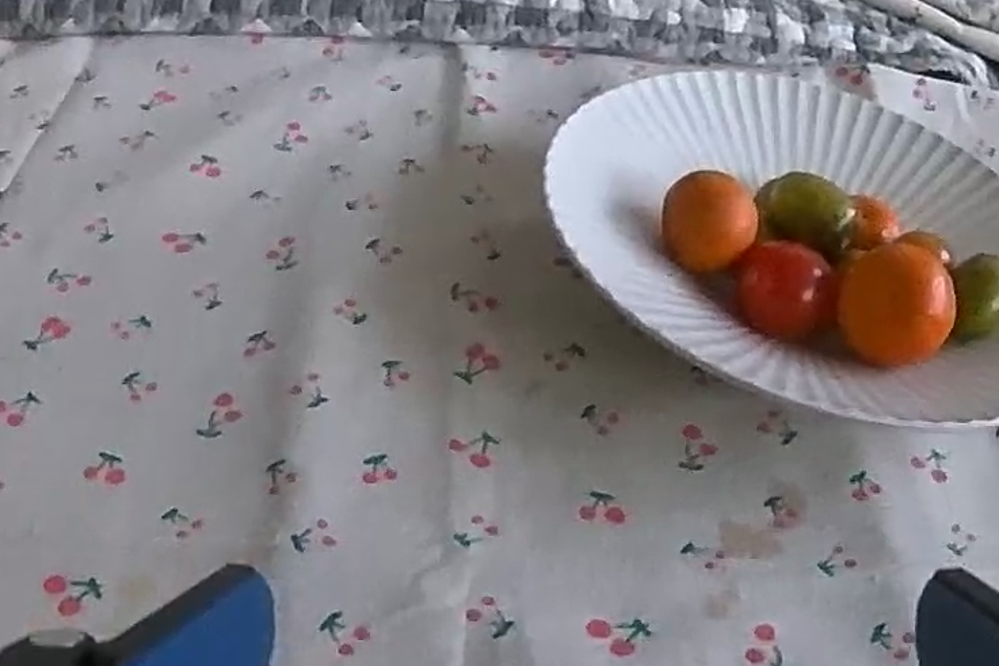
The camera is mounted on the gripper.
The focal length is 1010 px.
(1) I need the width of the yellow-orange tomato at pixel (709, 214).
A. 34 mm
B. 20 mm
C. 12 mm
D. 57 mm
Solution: A
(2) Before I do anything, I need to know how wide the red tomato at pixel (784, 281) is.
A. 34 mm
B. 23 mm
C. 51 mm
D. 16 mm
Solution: A
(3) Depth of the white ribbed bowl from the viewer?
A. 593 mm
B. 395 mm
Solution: B
